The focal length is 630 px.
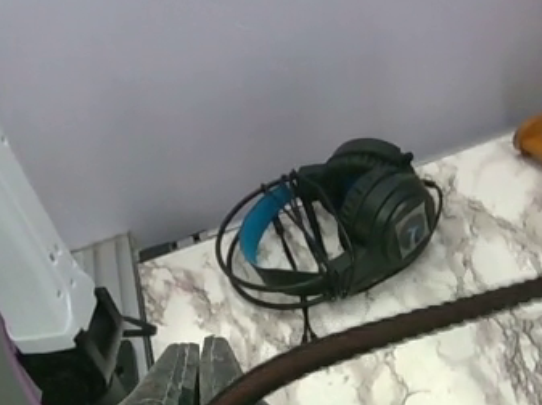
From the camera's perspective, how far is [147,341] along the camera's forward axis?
25.66 inches

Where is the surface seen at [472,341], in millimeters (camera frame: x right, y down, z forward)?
(177, 123, 560)

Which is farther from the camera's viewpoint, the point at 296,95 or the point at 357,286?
the point at 296,95

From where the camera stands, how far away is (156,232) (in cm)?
81.2

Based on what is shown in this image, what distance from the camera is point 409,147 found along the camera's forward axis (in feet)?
2.737

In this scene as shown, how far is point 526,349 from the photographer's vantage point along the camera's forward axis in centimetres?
54.1

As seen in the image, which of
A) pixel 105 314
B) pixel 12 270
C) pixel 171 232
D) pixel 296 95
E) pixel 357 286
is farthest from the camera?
pixel 171 232

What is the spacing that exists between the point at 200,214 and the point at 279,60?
21.8cm

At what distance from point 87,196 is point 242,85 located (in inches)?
9.02

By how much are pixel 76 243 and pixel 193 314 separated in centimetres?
22.2

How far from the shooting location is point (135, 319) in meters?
0.678

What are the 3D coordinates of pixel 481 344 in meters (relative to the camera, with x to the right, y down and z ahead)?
(0.184, 0.125, 0.556)

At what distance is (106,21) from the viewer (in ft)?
2.157

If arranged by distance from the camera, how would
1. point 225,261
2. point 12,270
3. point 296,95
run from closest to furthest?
point 12,270 < point 225,261 < point 296,95

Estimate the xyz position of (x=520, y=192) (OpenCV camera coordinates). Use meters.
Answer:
(0.269, -0.010, 0.706)

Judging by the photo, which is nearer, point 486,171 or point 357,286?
point 357,286

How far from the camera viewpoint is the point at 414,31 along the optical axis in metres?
0.751

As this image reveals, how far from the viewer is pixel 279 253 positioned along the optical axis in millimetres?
712

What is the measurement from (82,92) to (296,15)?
0.246 meters

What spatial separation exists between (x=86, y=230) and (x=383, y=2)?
0.441 meters

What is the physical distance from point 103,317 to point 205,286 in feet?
0.710

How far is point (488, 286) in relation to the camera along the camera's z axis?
0.608 meters

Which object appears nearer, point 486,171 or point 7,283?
point 7,283
